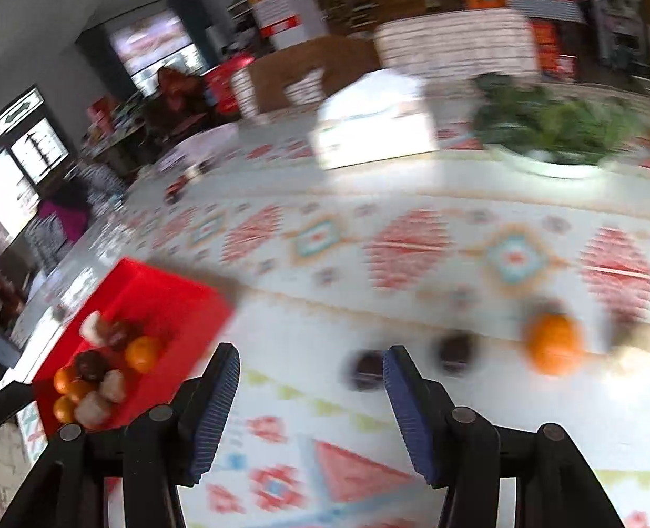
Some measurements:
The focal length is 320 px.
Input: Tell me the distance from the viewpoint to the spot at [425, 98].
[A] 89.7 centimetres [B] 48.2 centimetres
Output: B
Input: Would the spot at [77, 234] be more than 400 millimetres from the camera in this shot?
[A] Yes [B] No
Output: A
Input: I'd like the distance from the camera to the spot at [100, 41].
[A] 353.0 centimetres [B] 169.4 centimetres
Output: A
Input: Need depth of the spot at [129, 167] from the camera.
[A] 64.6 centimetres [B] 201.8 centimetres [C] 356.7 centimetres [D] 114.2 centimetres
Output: C
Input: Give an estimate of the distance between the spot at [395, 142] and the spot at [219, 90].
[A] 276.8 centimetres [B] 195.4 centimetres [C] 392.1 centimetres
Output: A
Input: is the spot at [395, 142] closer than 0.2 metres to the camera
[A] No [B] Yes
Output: A
